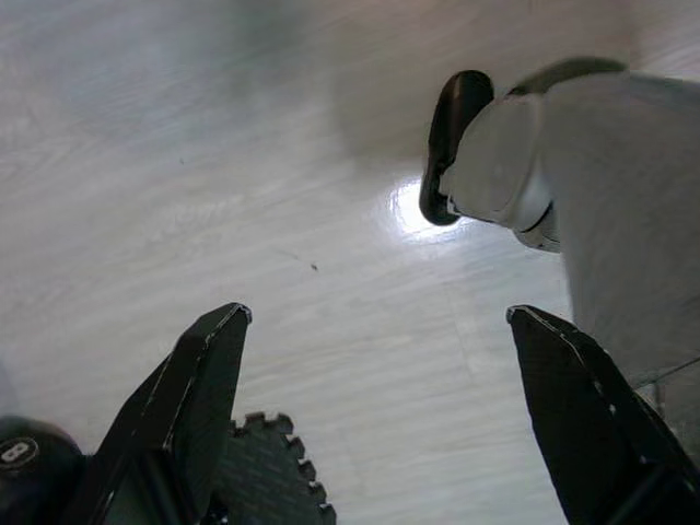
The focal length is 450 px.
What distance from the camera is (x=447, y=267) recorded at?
0.583 meters

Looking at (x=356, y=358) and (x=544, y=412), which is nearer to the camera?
(x=544, y=412)

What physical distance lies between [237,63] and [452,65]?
9.95 inches

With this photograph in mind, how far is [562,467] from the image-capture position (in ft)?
0.280

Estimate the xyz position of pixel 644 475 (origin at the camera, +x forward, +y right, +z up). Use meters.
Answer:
(0.066, 0.044, -0.032)

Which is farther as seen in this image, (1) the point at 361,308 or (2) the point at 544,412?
(1) the point at 361,308

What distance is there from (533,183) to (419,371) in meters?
0.452

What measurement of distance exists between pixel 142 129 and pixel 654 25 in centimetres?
61.8

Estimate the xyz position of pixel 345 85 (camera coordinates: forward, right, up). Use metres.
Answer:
(0.529, -0.008, 0.206)

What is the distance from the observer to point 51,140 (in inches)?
21.93

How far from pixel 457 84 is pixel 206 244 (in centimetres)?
36.8

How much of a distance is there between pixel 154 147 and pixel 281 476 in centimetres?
49.0

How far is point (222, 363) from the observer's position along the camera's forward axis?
0.091 meters

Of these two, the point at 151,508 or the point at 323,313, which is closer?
the point at 151,508

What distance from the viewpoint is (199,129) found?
21.57 inches

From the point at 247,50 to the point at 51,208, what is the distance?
0.328 metres

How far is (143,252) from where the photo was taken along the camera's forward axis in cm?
59.0

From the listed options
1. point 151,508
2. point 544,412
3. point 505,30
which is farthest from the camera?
point 505,30

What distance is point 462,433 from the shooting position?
649 millimetres

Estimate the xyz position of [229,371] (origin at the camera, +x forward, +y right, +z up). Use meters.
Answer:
(0.096, -0.027, -0.024)

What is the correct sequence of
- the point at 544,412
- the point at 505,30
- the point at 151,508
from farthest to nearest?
the point at 505,30, the point at 544,412, the point at 151,508

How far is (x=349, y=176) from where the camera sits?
21.93 inches

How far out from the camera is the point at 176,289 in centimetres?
60.3
